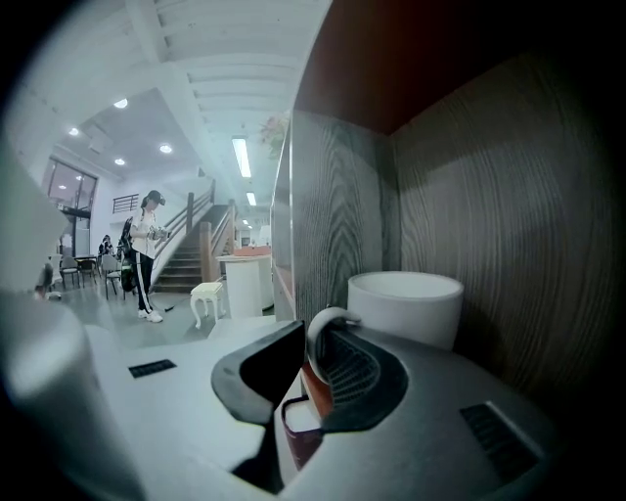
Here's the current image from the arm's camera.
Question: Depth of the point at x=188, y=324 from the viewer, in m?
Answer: 1.277 m.

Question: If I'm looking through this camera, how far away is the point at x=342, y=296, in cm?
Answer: 14.2 cm.

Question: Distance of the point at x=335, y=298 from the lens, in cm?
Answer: 14.0 cm.

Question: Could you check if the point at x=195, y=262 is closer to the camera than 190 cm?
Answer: No.

